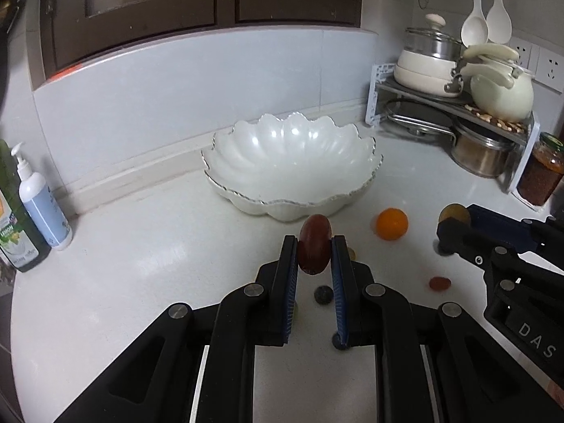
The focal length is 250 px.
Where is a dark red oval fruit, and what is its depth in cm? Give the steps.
Location: (315, 244)
Opposite edges: (312, 275), (315, 214)
Size in pixels = √((315 − 312)² + (275 − 214)²) = 61 px
Physical size ≈ 3.2 cm
Depth = focal length × physical size / size in pixels = 250 × 3.2 / 61 = 13.1 cm
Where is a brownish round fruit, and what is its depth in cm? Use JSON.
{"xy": [453, 214], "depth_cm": 14.1}
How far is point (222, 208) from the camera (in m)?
0.369
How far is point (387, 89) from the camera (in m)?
0.544
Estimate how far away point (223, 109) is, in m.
0.445
